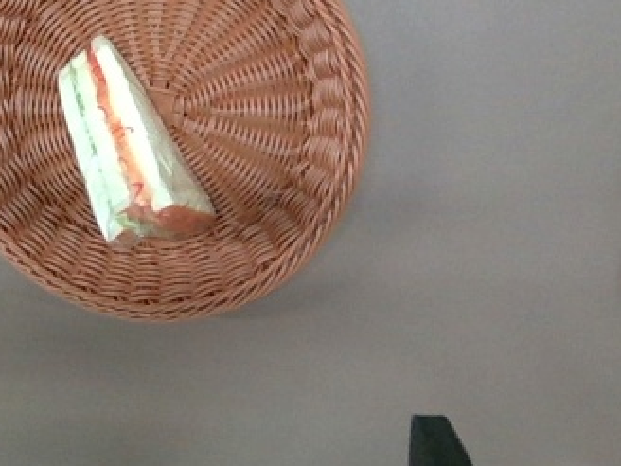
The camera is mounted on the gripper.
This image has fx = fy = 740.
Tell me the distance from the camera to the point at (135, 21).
Maybe 0.502 m.
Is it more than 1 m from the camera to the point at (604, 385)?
No
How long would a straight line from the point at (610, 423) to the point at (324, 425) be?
Approximately 0.232 m.
